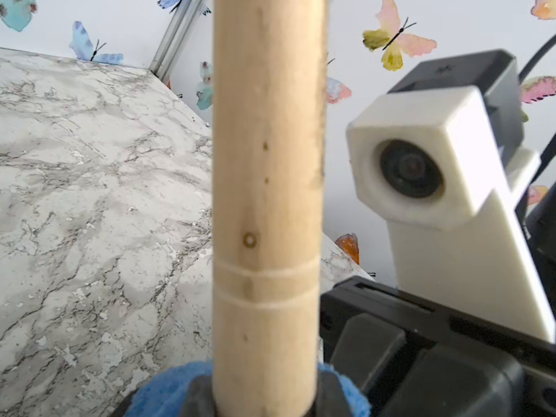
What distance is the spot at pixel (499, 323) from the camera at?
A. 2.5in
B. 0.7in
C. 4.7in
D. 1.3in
C. 4.7in

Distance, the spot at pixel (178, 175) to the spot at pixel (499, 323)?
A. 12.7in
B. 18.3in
B. 18.3in

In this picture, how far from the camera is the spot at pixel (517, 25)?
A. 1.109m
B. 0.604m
B. 0.604m

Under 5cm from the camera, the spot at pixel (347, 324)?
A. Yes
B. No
B. No

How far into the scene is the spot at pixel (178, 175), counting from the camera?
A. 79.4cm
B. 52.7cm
B. 52.7cm

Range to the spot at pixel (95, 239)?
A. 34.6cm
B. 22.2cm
A. 34.6cm

